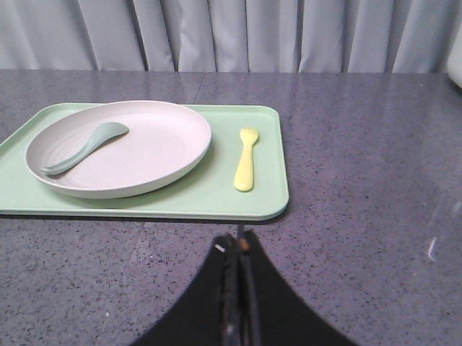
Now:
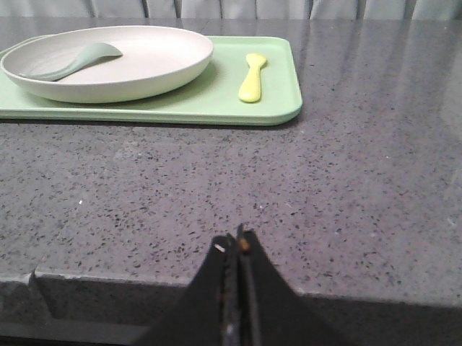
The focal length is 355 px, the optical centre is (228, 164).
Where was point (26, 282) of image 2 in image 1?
out of view
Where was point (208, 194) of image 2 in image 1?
hidden
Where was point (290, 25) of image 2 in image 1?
[280, 81]
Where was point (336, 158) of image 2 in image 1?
[316, 259]
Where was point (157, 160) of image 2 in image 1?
[166, 263]
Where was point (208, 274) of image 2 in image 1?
on the gripper
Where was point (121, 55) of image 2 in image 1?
[128, 130]
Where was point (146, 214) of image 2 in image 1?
hidden
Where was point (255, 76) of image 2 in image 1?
[248, 158]
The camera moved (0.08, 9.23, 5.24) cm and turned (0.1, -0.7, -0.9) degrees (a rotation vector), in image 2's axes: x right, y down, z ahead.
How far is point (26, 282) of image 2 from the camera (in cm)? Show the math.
Match in image 1: out of view, so can't triangulate
Depth by eye ≈ 17.8 cm
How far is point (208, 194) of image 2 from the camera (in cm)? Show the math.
Match in image 1: hidden, so can't triangulate
Depth by eye ≈ 23.3 cm
